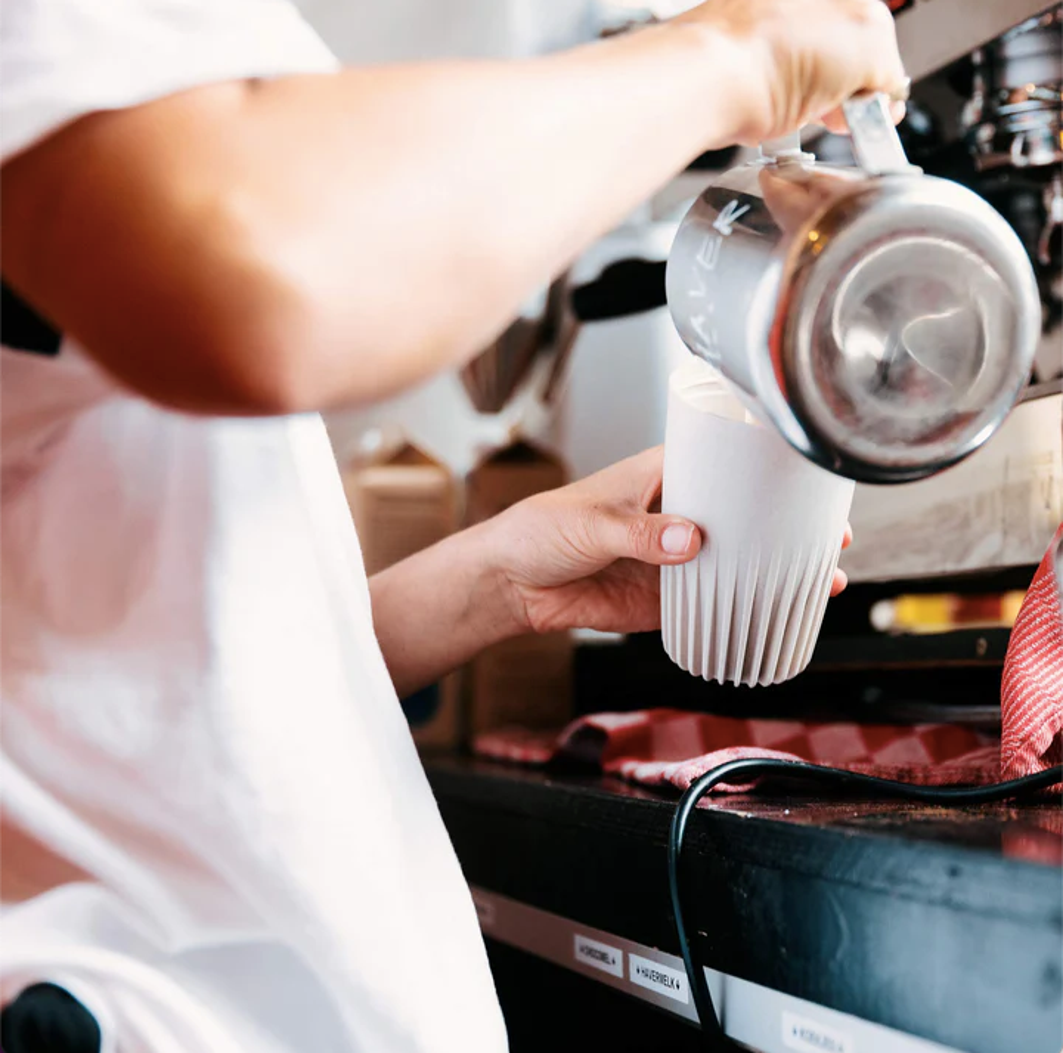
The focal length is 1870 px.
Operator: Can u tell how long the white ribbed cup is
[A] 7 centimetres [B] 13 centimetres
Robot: [B] 13 centimetres
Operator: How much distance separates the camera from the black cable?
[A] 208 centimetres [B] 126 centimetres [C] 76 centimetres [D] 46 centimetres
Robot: [C] 76 centimetres
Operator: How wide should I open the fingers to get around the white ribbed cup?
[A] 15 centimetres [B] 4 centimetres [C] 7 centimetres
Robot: [C] 7 centimetres
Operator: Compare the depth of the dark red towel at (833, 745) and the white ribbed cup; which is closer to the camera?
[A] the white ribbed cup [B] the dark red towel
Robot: [A] the white ribbed cup
